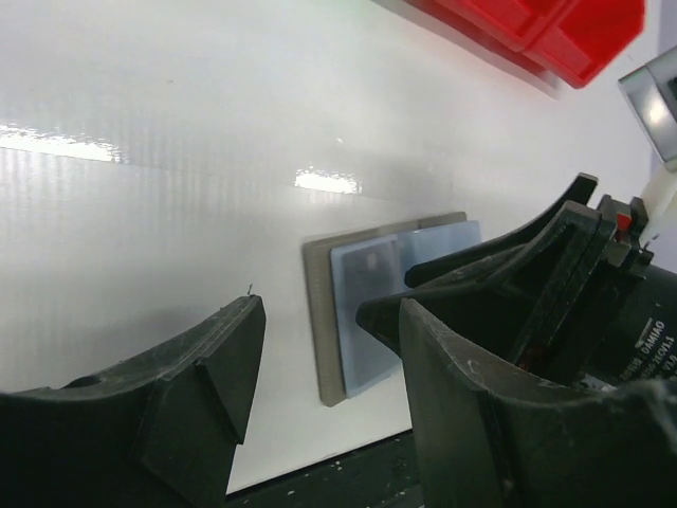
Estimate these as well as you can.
Q: what's the gap in depth from the spot at pixel <208, 201> to the spot at pixel <516, 187>
A: 179 mm
Q: Give me the depth of the spot at pixel <394, 246>.
A: 285 mm
Q: How far is the spot at pixel <428, 347> from where the picture was taken?
A: 96 mm
Q: How far are the spot at pixel <208, 201> and the spot at pixel <652, 80> from each other?
A: 191 mm
